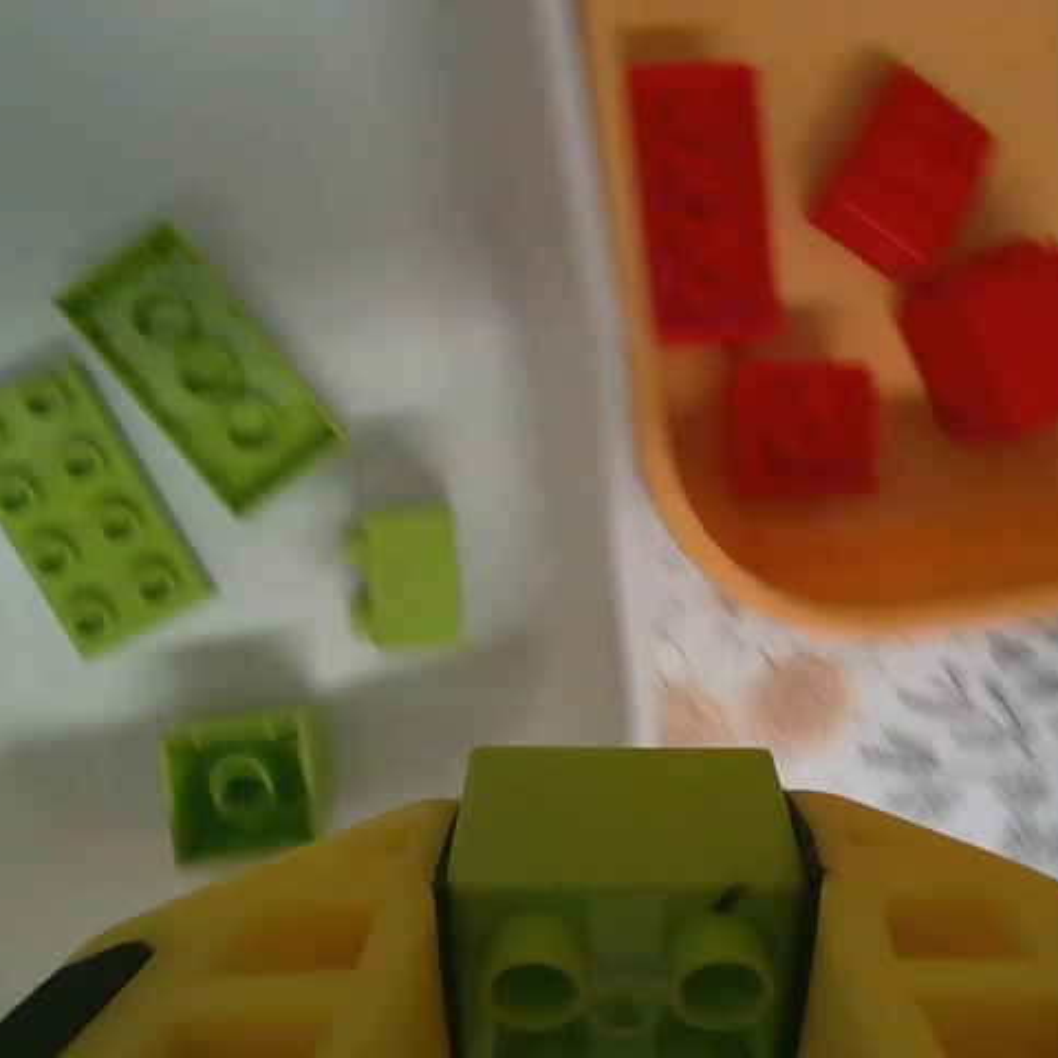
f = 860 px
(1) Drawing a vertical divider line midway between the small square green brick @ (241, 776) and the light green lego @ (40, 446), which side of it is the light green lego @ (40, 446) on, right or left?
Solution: Left
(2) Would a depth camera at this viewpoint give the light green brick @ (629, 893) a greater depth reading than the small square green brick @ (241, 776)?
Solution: No
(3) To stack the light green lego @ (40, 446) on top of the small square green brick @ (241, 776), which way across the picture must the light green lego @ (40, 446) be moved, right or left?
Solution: Right
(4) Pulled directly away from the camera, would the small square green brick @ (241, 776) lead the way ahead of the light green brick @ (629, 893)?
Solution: Yes
